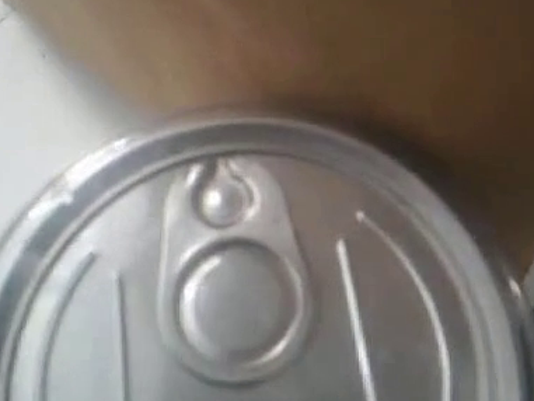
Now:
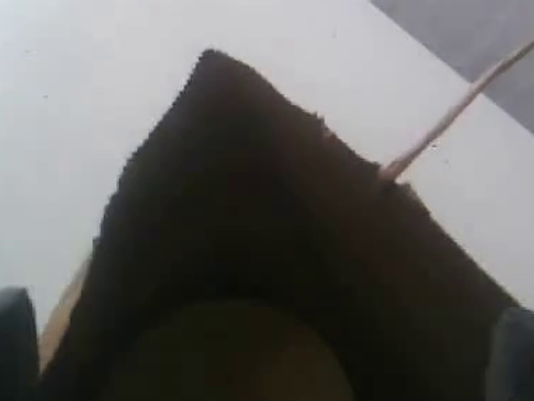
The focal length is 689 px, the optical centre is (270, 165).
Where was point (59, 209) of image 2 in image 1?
out of view
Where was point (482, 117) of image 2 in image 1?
out of view
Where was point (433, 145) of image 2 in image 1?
out of view
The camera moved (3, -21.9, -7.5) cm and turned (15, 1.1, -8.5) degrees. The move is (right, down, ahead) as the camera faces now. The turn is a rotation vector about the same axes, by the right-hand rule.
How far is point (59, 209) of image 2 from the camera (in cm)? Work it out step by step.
In image 1: out of view, so can't triangulate
Depth ~ 47.1 cm
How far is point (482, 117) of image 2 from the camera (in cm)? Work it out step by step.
In image 1: out of view, so can't triangulate
Depth ~ 55.7 cm
